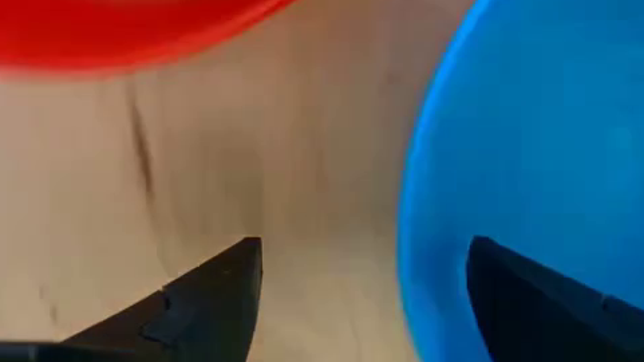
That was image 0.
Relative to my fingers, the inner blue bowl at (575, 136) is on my right.
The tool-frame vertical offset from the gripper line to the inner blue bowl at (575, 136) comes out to 26 mm up.
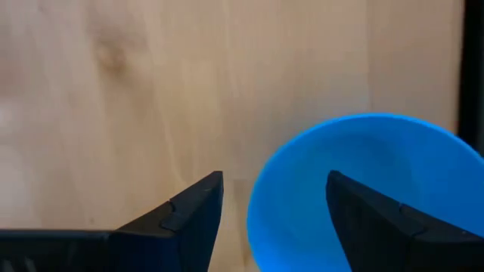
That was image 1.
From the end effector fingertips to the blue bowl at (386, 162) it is 88 mm.
